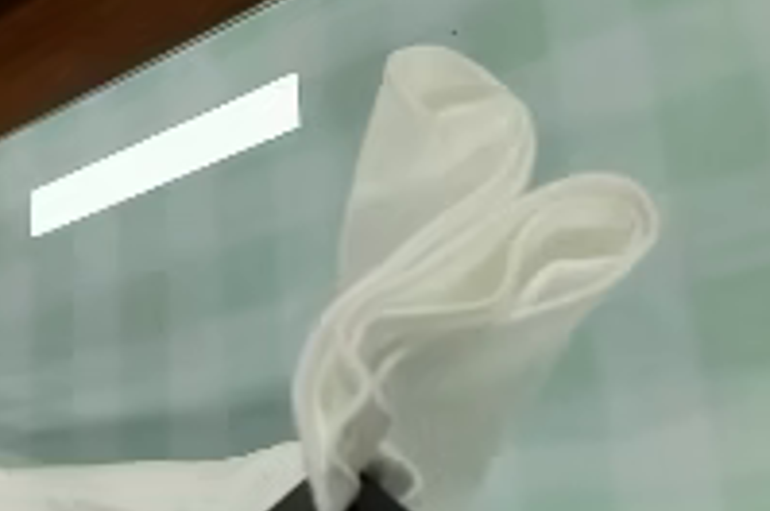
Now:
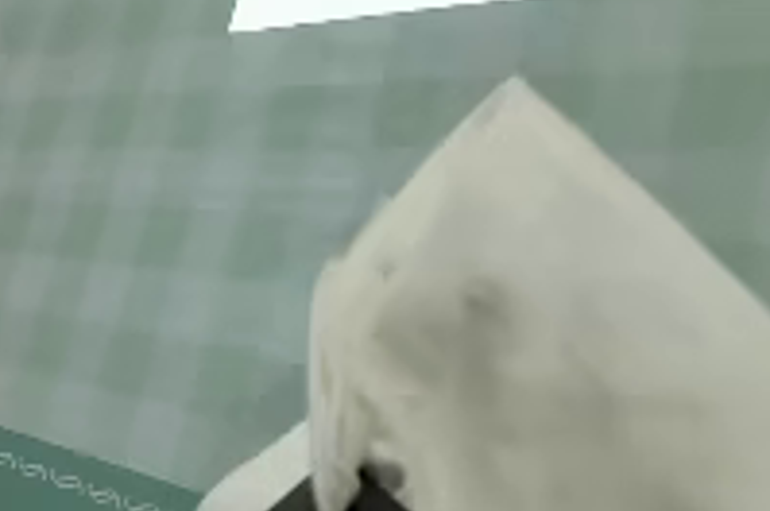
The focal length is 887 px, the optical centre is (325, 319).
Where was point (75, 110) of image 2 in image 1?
out of view
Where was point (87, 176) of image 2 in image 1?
out of view
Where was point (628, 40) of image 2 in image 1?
[81, 277]
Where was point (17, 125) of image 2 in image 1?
out of view
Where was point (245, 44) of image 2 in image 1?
out of view
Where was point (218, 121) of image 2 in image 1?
out of view
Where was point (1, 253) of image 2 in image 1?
out of view
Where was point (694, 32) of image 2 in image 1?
[113, 264]
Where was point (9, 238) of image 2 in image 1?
out of view
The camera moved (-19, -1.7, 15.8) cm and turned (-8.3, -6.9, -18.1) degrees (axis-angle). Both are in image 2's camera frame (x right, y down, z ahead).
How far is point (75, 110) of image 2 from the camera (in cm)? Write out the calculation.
Match in image 1: out of view, so can't triangulate
Depth ≈ 62.9 cm
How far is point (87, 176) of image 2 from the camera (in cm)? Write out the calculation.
Match in image 1: out of view, so can't triangulate
Depth ≈ 60.2 cm
